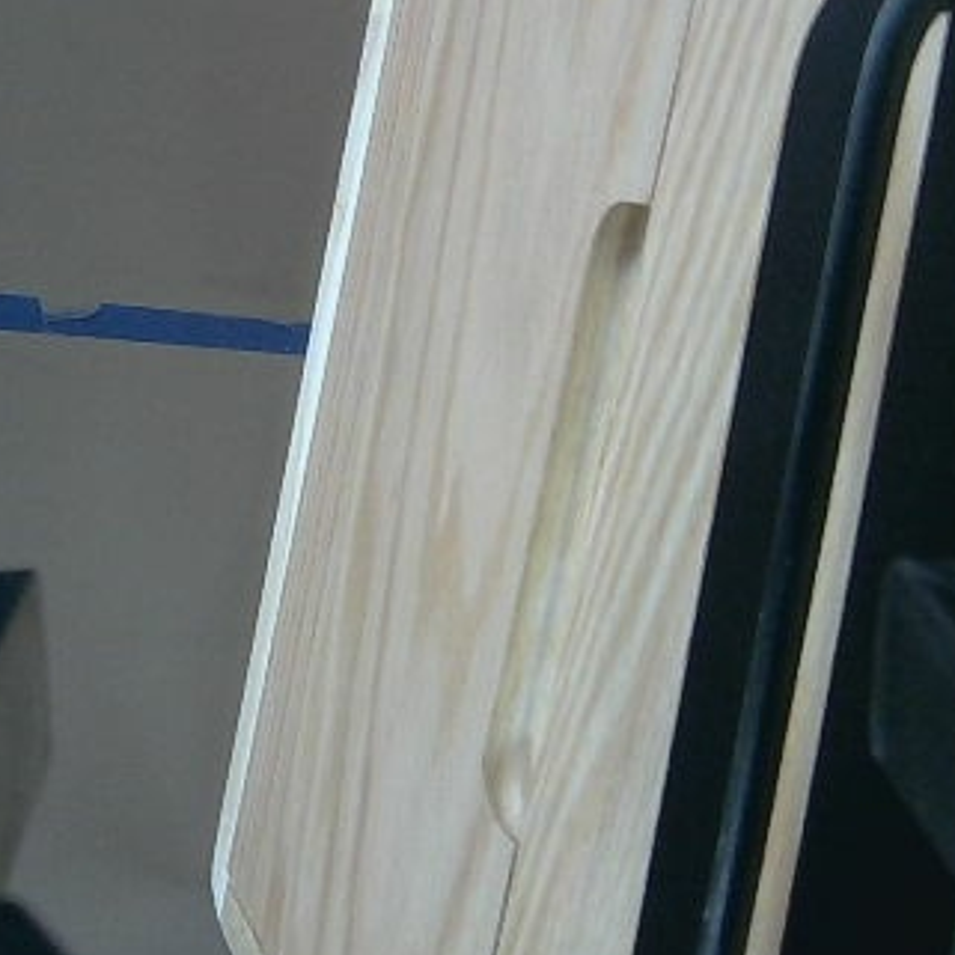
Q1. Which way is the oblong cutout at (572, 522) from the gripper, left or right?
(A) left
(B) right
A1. (B) right

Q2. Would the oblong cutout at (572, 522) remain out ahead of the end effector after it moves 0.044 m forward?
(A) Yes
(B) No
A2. (A) Yes

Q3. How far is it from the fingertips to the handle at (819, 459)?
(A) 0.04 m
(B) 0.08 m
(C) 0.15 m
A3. (A) 0.04 m

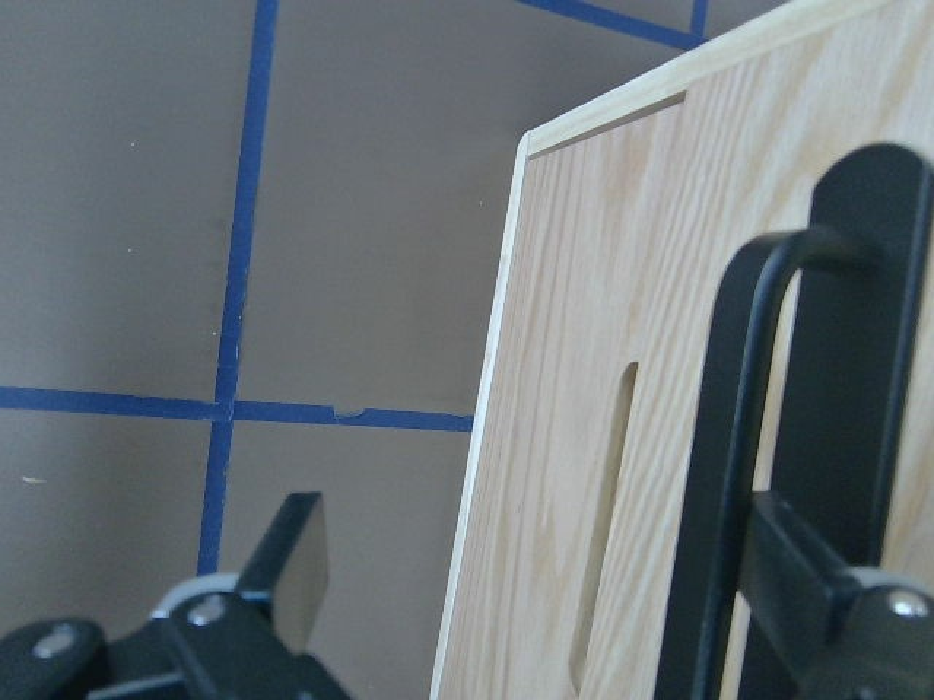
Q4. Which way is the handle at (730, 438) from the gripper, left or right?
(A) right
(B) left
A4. (A) right

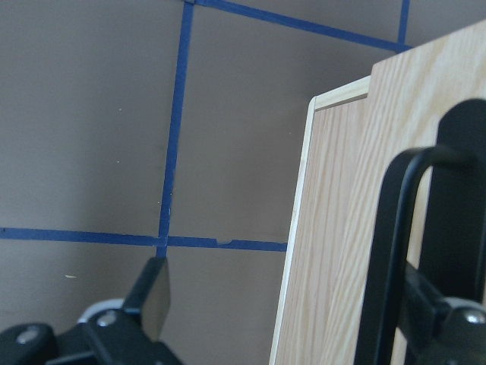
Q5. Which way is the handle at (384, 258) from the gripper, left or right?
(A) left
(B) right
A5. (B) right

